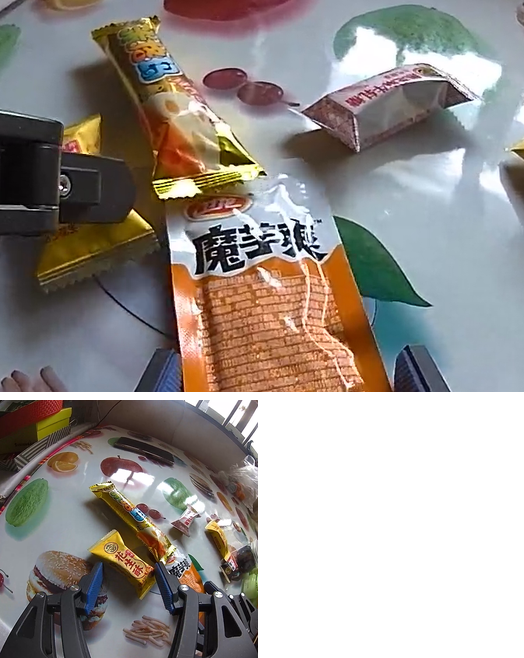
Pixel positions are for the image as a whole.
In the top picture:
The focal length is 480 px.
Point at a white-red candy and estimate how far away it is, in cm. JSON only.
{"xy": [382, 102], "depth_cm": 16.9}
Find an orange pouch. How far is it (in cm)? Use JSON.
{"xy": [281, 344], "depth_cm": 12.3}
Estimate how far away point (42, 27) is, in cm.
25.2
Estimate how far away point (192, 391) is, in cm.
11.7
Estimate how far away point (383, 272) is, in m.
0.144
